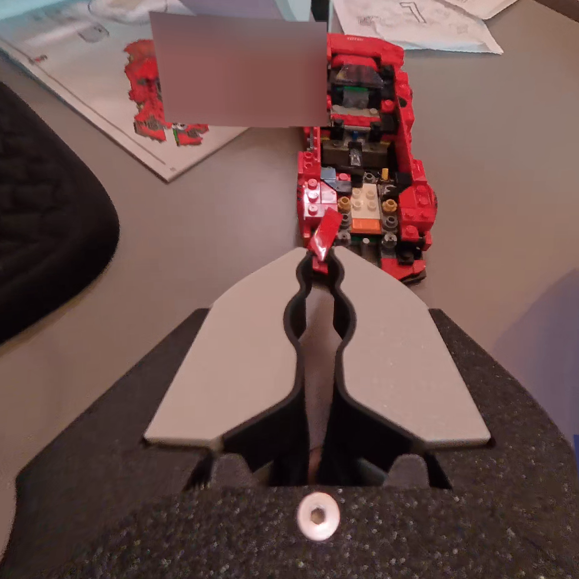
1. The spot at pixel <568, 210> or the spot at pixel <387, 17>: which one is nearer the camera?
The spot at pixel <568, 210>, by the look of it.
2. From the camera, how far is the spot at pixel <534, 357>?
The camera is 16.1 cm from the spot at pixel <534, 357>.
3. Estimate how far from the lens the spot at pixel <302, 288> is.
That's 10.2 cm.
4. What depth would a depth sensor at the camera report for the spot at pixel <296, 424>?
About 7.8 cm.
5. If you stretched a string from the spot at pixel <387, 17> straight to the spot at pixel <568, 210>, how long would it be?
My estimate is 21.8 cm.
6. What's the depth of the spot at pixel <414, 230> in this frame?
I'd estimate 16.4 cm.
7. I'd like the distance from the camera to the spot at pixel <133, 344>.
I'd say 16.2 cm.
